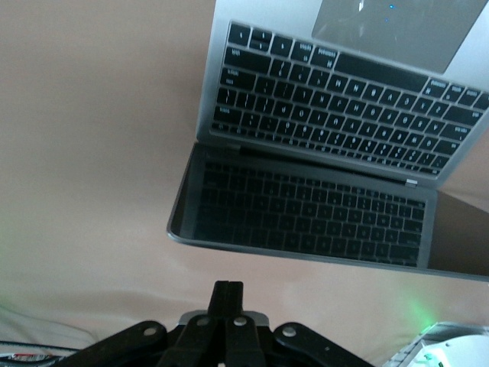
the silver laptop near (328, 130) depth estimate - 0.310 meters
